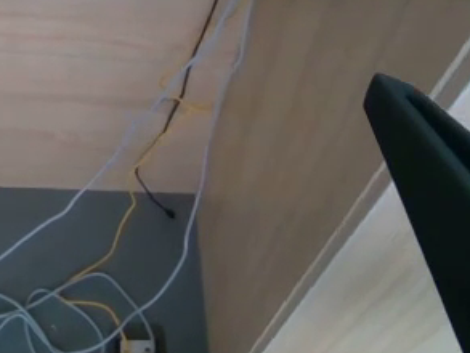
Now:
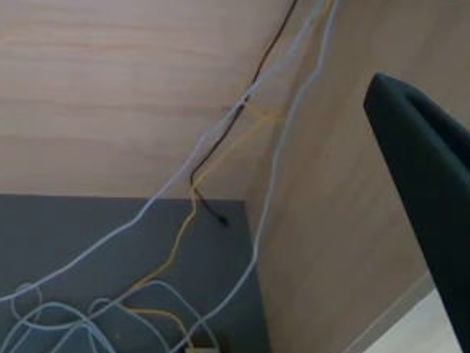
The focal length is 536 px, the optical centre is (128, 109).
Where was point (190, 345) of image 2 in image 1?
[123, 337]
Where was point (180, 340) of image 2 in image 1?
[113, 332]
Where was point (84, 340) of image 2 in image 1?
[19, 331]
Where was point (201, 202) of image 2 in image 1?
[146, 195]
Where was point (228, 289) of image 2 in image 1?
[169, 281]
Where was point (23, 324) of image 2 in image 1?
out of view
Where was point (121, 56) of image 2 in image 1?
[52, 46]
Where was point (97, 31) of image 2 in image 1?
[24, 20]
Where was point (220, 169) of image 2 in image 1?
[164, 161]
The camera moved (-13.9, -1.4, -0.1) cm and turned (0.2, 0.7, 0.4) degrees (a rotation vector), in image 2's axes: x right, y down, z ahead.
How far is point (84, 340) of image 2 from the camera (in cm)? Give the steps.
In image 1: (19, 331)
Lens distortion: small
Corrected for the turn = (19, 331) rotated by (-0.2, -0.7, -0.4) degrees = (14, 335)
Parallax in x = 14 - 84 = -70 px
Pixels from centre = 14 - 128 = -114 px
Depth = (focal length * move right - pixels from centre * move ahead) / parallax = (536 * (-13.9) - (-114) * (-0.1)) / (-70) = (-7450.4 - 11.4) / (-70) = -7461.8 / (-70) = 106.6 cm
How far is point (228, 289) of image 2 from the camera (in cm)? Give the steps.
In image 1: (169, 281)
Lens distortion: small
Corrected for the turn = (169, 281) rotated by (-0.2, -0.7, -0.4) degrees = (164, 283)
Parallax in x = 164 - 228 = -64 px
Pixels from centre = 164 - 128 = 36 px
Depth = (focal length * move right - pixels from centre * move ahead) / parallax = (536 * (-13.9) - 36 * (-0.1)) / (-64) = (-7450.4 - (-3.6)) / (-64) = -7446.8 / (-64) = 116.4 cm
